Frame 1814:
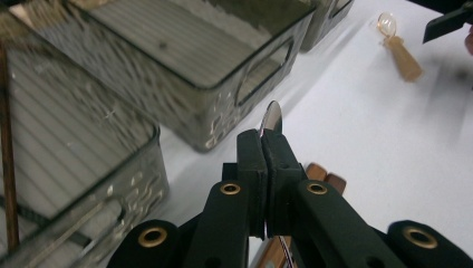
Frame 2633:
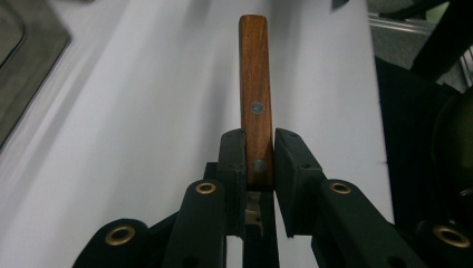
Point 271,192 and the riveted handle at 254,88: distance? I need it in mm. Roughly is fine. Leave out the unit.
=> 42
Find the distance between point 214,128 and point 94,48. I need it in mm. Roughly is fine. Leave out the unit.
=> 129
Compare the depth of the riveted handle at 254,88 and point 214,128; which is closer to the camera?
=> riveted handle at 254,88
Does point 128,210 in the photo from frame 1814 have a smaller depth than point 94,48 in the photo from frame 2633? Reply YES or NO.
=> YES
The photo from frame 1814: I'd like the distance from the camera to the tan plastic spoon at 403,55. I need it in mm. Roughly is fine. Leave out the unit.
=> 306
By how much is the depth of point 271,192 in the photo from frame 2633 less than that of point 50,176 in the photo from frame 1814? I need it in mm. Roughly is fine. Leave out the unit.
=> 88
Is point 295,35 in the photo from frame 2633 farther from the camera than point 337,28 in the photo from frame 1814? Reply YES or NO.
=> NO
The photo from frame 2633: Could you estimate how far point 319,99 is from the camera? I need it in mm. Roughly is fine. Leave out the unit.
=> 188
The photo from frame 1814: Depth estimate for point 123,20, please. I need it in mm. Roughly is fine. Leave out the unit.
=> 294
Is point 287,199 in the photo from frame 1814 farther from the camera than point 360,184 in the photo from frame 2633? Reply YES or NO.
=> NO
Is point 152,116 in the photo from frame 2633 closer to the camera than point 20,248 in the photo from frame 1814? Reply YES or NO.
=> NO
